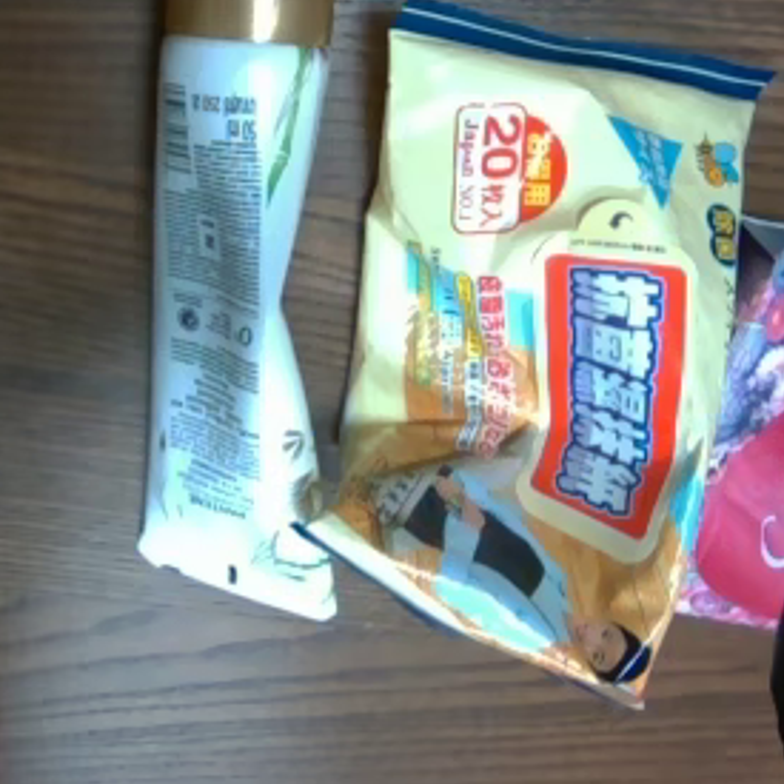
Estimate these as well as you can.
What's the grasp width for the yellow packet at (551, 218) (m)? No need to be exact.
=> 0.11 meters
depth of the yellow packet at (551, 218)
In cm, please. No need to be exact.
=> 28 centimeters
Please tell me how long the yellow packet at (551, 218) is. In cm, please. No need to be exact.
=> 19 centimeters
